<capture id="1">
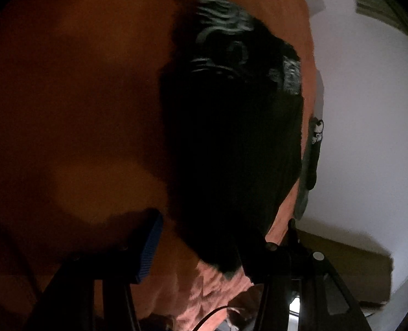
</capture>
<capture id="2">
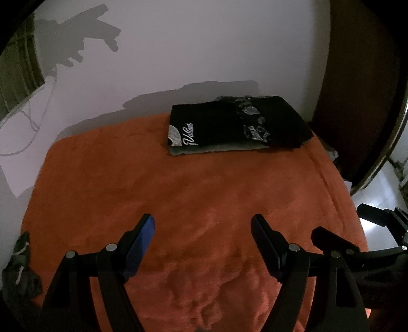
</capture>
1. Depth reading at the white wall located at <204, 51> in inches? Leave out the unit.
25
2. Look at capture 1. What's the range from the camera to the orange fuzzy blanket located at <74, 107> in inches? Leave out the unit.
2
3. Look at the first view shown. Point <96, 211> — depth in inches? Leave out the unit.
3
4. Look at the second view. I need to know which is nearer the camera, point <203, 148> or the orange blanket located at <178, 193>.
orange blanket located at <178, 193>
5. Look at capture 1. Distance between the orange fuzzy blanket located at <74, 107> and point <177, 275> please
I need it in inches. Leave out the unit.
6
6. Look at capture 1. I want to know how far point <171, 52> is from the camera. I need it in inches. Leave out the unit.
3
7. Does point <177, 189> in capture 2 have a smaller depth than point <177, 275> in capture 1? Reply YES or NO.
NO
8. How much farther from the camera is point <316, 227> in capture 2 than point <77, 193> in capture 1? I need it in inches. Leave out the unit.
11
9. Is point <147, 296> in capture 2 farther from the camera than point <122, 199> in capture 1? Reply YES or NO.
YES
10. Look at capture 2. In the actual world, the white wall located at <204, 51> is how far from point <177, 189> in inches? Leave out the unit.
28
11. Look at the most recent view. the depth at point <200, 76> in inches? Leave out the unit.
29
